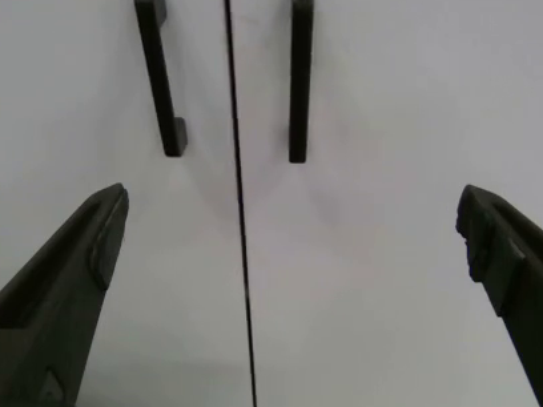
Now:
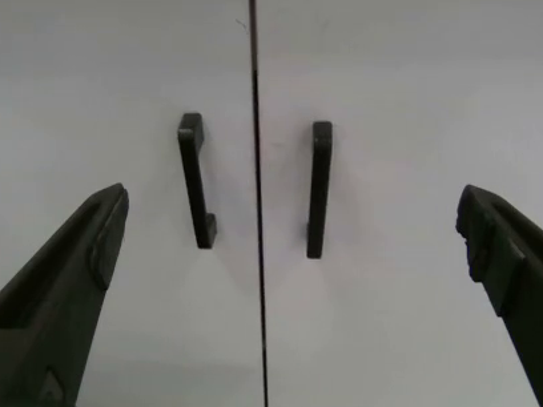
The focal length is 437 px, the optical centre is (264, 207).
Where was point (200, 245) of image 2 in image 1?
[168, 152]
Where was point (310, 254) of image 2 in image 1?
[293, 159]
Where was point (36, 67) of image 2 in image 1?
out of view
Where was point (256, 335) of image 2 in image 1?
[237, 272]
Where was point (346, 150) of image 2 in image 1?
[329, 25]
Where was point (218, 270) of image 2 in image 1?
[191, 188]
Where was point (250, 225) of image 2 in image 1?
[225, 129]
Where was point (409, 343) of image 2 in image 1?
[403, 273]
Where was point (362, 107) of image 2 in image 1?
out of view
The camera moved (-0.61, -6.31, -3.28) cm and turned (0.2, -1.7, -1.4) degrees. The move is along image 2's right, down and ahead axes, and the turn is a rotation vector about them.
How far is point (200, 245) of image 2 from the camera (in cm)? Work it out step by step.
In image 1: (168, 152)
Lens distortion: small
Without the rotation = (168, 152) rotated by (-0.2, 1.7, 1.4) degrees = (183, 152)
Parallax in y = 152 - 245 = -93 px
Pixels from centre = 152 - 207 = -55 px
Depth = (focal length * move down - pixels from centre * move ahead) / parallax = (437 * (-6.31) - (-55) * (-3.28)) / (-93) = (-2757.47 - 180.4) / (-93) = -2937.87 / (-93) = 31.6 cm
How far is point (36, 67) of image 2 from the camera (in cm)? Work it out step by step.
In image 1: out of view, so can't triangulate
Estimated depth ~ 26.1 cm
